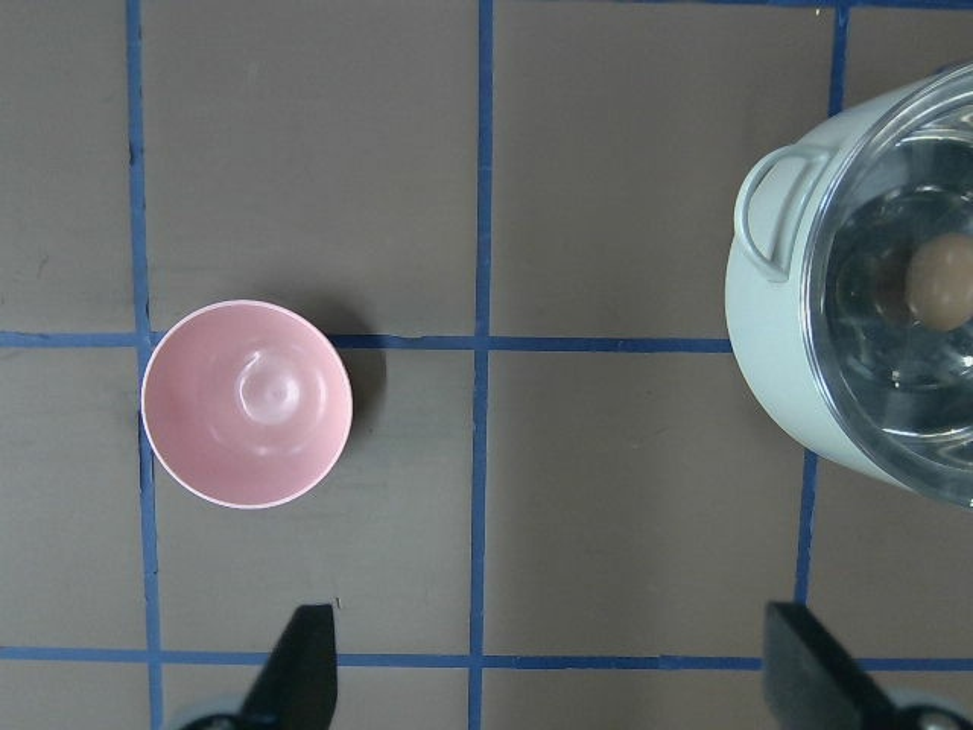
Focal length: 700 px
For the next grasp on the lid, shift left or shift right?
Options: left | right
right
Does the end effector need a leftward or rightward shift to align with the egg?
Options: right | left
right
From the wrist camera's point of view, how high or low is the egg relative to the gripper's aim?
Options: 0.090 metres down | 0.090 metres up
0.090 metres up
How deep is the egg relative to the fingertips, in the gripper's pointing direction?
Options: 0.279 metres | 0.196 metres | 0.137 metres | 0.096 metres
0.279 metres
